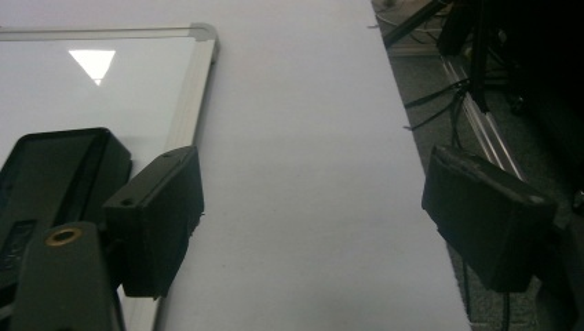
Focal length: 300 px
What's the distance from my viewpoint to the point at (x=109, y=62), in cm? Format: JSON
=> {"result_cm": 24.4}
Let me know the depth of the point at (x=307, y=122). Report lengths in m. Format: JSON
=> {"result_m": 0.219}
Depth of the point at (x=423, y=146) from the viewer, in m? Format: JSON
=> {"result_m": 1.139}
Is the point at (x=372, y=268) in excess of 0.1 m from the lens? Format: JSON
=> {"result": true}
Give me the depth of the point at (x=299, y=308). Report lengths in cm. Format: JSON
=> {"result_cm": 15.1}
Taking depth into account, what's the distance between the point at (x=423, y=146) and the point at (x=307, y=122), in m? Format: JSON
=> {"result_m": 1.044}
